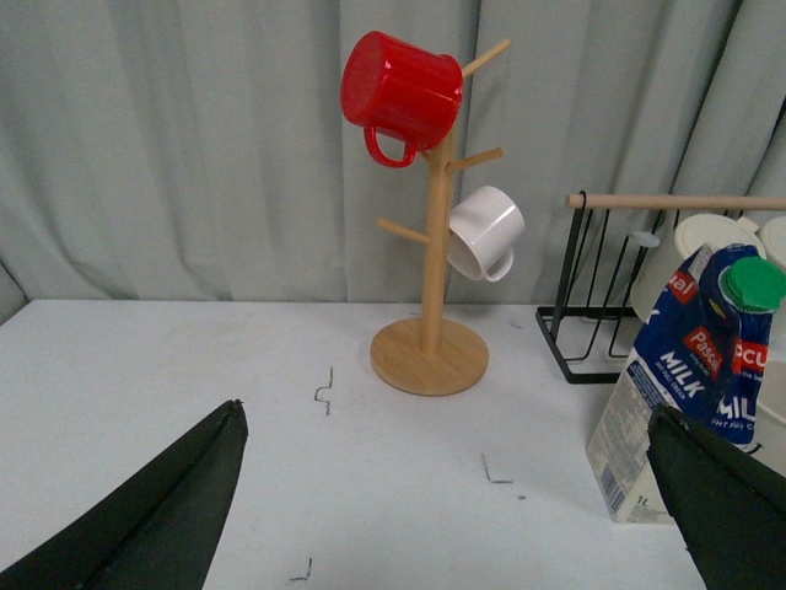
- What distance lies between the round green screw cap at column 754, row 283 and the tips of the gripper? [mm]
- 260 millimeters
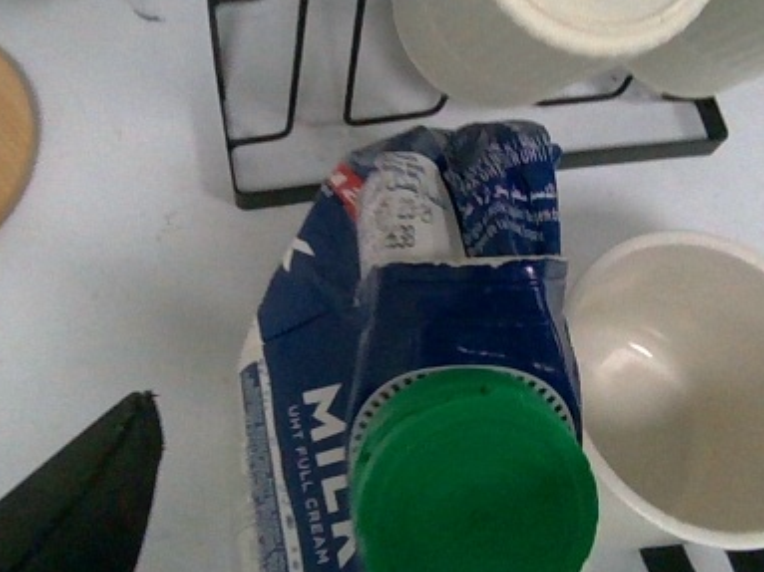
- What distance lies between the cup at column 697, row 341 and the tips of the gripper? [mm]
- 222 millimeters
